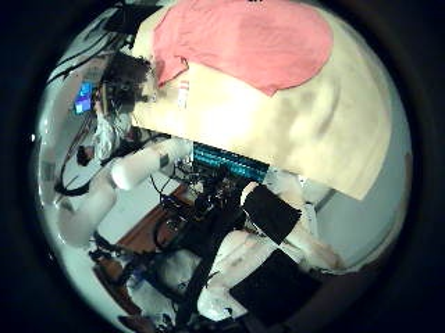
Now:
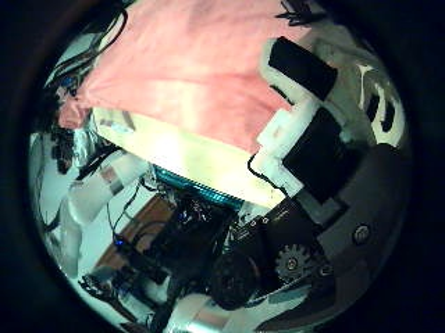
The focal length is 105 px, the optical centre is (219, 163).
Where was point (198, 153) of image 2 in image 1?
[240, 130]
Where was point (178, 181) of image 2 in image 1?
[214, 160]
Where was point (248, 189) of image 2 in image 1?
[271, 153]
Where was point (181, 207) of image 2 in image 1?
[218, 177]
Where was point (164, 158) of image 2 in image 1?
[213, 137]
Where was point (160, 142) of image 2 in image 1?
[212, 125]
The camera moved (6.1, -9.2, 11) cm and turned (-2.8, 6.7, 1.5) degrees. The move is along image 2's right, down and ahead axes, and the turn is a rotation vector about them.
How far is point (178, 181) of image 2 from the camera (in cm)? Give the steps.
Same point in image 1: (214, 160)
Lens distortion: small
With the camera's turn undone = (214, 160) rotated by (2.8, -6.7, -1.5) degrees = (201, 155)
Shift in y = 155 − 181 = -26 px
Pixels from centre = 155 − 163 = -8 px
Depth = (focal length × move down − pixels from centre × move ahead) / shift = (105 × (-9.2) − (-8) × 11) / (-26) = (-966 − (-88)) / (-26) = -878 / (-26) = 33.8 cm
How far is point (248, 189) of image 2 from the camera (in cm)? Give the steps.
Same point in image 1: (271, 153)
Lens distortion: small
With the camera's turn undone = (271, 153) rotated by (2.8, -6.7, -1.5) degrees = (256, 147)
Shift in y = 147 − 189 = -42 px
Pixels from centre = 147 − 163 = -16 px
Depth = (focal length × move down − pixels from centre × move ahead) / shift = (105 × (-9.2) − (-16) × 11) / (-42) = (-966 − (-176)) / (-42) = -790 / (-42) = 18.8 cm
